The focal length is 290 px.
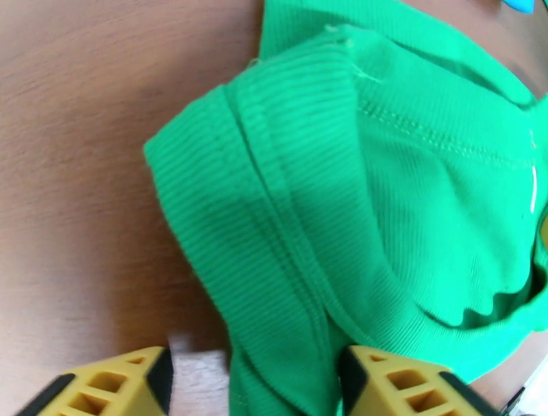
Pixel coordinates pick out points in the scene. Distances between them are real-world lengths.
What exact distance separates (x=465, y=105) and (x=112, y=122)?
0.434ft

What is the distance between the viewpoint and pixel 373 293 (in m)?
0.089

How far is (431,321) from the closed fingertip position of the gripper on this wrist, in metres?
0.072

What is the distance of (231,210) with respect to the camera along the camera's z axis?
0.070 metres

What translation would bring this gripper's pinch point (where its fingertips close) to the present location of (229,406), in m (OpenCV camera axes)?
(-0.015, 0.026, 0.003)

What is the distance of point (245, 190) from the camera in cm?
6.9

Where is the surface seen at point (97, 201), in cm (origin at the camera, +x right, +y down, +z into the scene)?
(-4.9, -0.4, 7.5)

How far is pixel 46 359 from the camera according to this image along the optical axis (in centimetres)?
7.9

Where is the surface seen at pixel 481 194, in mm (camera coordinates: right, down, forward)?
(97, -10, 98)

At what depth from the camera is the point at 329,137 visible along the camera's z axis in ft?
0.227

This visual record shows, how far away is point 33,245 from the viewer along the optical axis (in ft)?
0.234

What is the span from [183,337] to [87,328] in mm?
36

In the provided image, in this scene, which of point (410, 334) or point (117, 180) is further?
point (410, 334)

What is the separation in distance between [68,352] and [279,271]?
0.088 m

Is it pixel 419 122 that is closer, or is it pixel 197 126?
pixel 197 126

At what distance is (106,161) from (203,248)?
38 mm

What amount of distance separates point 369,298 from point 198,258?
5.7cm

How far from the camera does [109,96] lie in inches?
2.73

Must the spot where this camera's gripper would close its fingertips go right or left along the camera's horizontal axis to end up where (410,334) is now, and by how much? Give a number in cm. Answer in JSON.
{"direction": "right", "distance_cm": 5.7}

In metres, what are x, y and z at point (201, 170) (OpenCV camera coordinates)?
(-0.015, -0.011, 0.068)

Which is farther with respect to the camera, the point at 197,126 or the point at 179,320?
the point at 179,320

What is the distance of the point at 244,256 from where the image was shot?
0.242ft

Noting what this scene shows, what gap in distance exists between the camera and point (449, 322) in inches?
4.20

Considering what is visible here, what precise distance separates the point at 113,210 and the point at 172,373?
5.8 cm

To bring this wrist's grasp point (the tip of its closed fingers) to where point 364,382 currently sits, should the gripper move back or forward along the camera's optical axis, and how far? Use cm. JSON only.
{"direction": "back", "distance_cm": 2.0}
